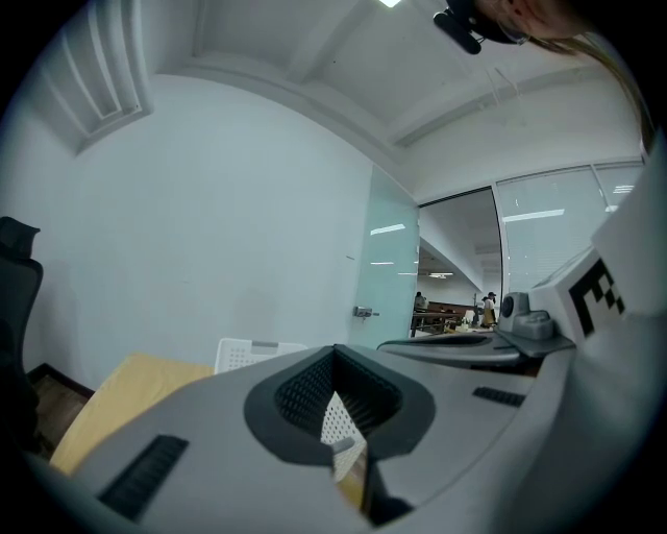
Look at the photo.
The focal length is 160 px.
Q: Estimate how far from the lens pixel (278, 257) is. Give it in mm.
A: 935 mm
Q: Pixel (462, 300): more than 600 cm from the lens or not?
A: no
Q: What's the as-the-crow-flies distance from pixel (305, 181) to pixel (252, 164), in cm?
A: 37.7 cm
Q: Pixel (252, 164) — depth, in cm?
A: 83.5 cm
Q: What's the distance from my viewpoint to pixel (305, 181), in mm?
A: 1036 mm
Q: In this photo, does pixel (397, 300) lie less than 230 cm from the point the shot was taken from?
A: yes
